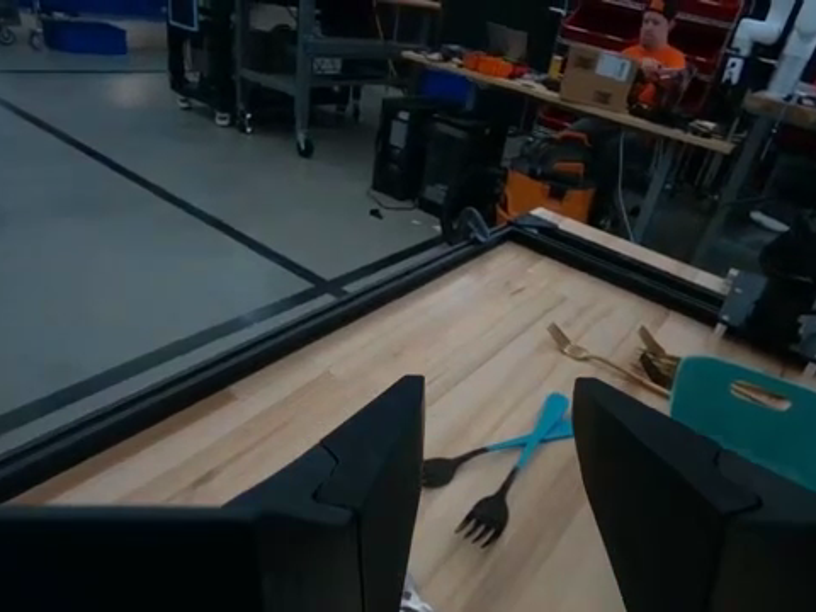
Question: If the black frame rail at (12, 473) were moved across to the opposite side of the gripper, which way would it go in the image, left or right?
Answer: right

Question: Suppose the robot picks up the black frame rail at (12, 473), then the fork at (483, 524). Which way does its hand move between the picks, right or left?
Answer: right

